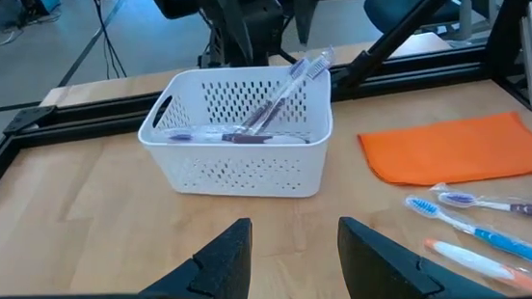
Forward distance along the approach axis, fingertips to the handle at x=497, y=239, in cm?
14.4cm

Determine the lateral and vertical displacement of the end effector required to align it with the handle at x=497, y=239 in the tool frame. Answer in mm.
199mm right and 94mm down

